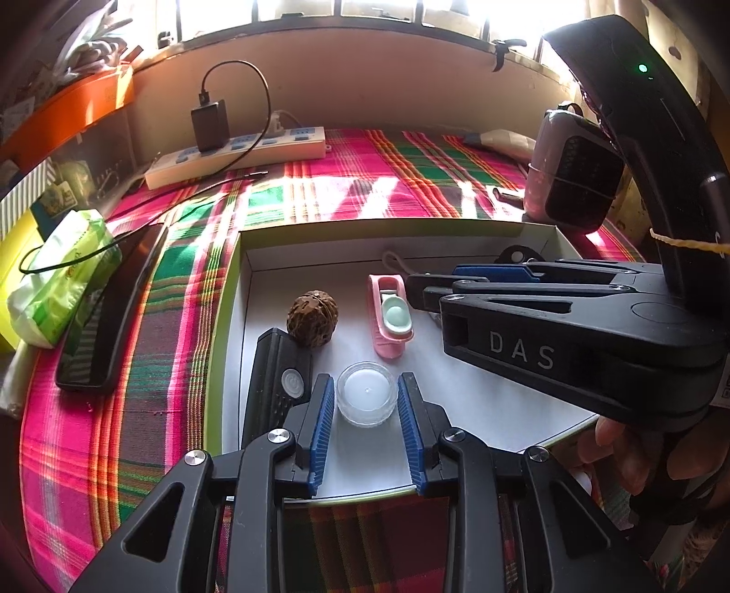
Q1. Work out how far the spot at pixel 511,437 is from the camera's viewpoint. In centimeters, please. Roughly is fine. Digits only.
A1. 12

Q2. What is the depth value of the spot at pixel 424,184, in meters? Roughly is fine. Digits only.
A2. 0.28

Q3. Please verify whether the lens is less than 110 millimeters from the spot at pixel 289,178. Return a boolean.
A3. False

